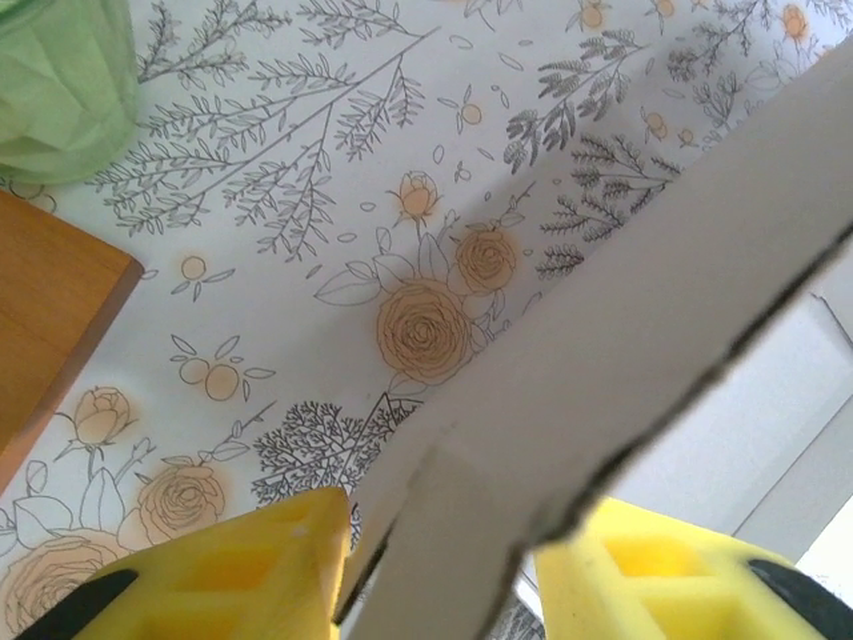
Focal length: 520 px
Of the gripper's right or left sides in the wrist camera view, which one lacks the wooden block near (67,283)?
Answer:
Right.
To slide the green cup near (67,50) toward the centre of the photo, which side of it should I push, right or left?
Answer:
Left.
